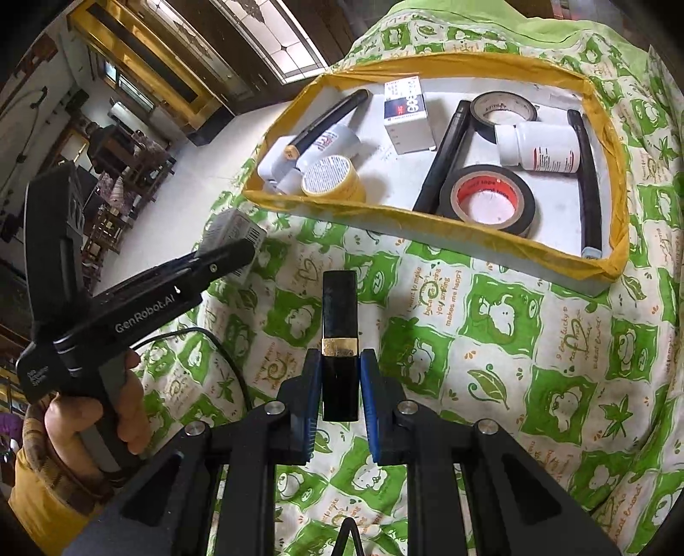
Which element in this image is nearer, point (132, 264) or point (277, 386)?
point (277, 386)

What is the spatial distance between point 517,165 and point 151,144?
138.76 inches

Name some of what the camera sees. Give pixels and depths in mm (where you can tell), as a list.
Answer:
- gold band (340, 343)
- yellow-sided tape roll (331, 178): 171 mm
- small blue-and-white carton (406, 118): 162 mm

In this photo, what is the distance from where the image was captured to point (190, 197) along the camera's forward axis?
1.699 metres

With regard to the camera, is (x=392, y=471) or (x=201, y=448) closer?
(x=201, y=448)

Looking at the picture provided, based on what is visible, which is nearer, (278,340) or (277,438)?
(277,438)

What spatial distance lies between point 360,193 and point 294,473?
0.201 m

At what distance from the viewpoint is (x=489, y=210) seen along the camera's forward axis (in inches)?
5.71

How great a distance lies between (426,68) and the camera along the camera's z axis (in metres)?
0.183

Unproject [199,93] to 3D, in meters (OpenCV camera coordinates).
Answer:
(-1.418, -1.944, 1.790)

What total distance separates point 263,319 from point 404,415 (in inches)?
5.68

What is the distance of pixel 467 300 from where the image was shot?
0.136 metres

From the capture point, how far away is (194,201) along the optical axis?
162.2cm

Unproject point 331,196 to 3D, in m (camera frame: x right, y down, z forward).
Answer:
(-0.007, -0.062, 0.170)

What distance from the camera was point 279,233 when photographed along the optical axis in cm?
22.1

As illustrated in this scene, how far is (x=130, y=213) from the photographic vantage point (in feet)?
8.022

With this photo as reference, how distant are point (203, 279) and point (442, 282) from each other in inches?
5.50

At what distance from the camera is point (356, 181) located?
0.175m
